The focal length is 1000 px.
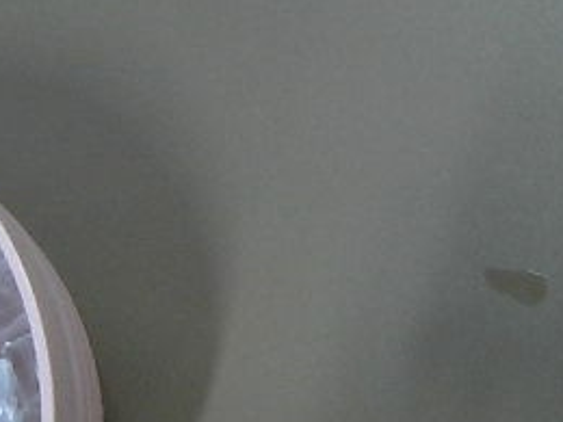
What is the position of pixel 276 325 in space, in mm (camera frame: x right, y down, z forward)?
(-2, 40, 353)

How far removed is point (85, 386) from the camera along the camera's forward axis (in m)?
0.299

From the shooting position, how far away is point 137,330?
0.368m

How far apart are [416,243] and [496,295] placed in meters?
0.033

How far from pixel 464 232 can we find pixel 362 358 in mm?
56

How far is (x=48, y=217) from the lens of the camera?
15.29 inches

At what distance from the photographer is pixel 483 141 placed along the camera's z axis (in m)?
0.345

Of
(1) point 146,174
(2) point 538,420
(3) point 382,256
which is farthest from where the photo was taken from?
(1) point 146,174

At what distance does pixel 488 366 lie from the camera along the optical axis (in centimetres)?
32.7

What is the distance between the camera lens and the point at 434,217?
344 millimetres

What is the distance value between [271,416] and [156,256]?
73mm

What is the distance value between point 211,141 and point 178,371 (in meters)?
0.084

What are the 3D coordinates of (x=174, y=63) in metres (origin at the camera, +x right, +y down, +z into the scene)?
(-0.039, -0.054, 0.387)

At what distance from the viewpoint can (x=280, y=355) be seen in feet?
1.147

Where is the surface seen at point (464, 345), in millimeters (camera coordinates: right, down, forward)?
(61, 45, 331)

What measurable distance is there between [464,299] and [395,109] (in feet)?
0.240

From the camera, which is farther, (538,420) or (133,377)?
(133,377)

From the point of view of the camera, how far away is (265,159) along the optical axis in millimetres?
368

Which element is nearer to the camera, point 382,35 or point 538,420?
point 538,420

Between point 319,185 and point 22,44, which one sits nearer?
point 319,185

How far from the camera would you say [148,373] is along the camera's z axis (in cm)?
36.3

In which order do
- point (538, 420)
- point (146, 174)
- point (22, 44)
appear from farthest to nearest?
point (22, 44) > point (146, 174) > point (538, 420)

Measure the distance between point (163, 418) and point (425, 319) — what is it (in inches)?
3.91
